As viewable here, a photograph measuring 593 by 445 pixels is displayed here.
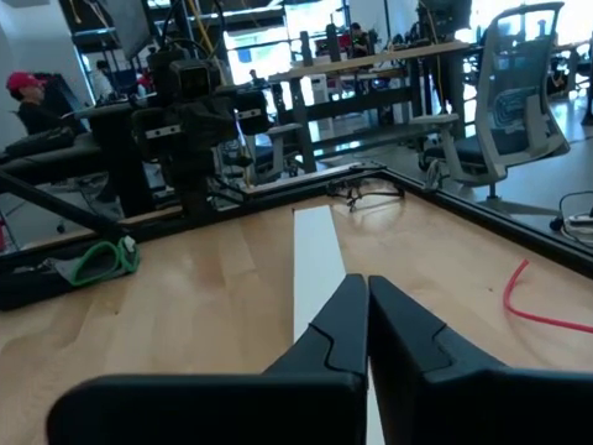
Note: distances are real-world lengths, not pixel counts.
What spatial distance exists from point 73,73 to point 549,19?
3.200 metres

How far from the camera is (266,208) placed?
749mm

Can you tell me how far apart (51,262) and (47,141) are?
573mm

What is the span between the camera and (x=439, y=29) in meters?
2.466

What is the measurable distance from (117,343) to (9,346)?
0.134 metres

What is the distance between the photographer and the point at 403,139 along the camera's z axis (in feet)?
10.376

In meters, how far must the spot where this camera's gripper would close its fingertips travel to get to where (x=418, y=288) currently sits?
0.328

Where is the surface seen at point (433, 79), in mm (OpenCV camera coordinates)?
(982, -1026, 2859)

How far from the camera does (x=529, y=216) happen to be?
2145 mm

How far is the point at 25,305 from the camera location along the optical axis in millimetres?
544

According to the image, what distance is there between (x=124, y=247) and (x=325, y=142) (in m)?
2.889

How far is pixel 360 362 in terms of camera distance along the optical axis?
0.063 metres

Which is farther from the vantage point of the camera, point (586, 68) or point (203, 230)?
point (586, 68)

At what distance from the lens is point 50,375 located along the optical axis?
0.390 meters

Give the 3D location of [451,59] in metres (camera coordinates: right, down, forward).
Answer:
(1.023, -1.072, 2.613)

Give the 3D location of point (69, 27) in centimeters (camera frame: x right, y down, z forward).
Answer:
(-170.8, -146.9, 314.9)

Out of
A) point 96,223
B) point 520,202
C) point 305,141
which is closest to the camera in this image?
point 96,223

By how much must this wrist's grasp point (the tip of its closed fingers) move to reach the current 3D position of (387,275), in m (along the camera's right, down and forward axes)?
(0.086, 0.040, 0.345)

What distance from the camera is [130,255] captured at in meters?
0.602

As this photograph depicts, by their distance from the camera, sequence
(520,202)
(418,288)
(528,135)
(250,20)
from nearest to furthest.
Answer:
(418,288)
(528,135)
(520,202)
(250,20)

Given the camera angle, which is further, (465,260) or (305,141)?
(305,141)

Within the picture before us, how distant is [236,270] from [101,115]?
0.657 meters

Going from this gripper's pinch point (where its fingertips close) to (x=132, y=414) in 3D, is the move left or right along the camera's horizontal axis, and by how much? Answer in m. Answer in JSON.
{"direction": "left", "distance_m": 0.032}

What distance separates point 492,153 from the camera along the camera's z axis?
1670mm

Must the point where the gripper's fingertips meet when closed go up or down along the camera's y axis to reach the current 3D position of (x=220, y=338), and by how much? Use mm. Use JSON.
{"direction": "down", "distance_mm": 92}

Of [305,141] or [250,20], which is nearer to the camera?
[305,141]

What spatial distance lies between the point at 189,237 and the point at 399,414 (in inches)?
24.95
